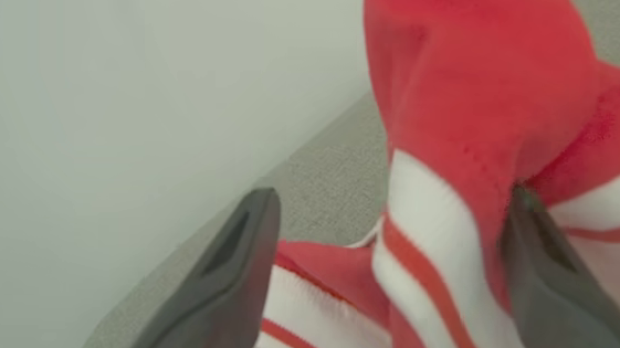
The spot at (117, 42) — depth?
A) 24.7 cm
B) 35.3 cm
B
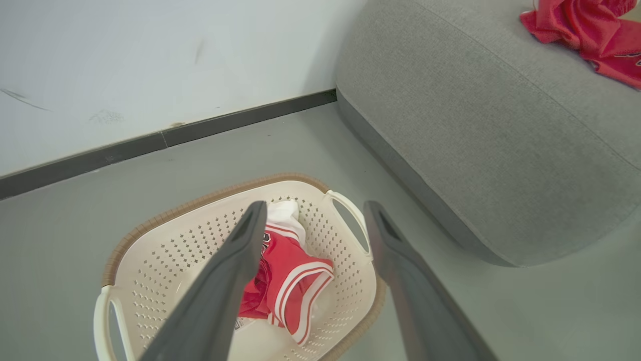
The spot at (528, 202) — depth?
A) 18.1 cm
B) 58.7 cm
C) 32.6 cm
C
